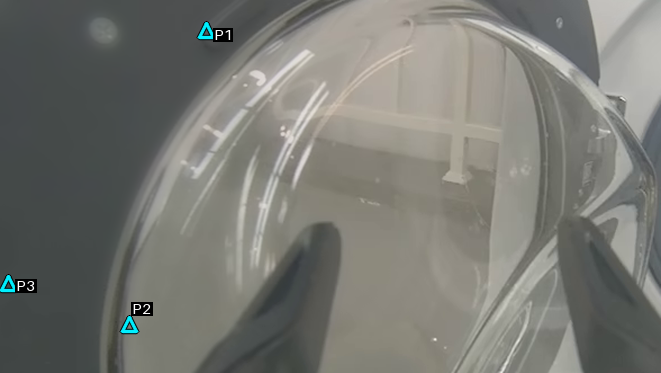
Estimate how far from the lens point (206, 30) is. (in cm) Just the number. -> 19.0
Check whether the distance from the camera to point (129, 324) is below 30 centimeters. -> yes
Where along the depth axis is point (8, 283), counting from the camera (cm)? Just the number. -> 18.2
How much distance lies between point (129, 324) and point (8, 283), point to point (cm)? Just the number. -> 4.0
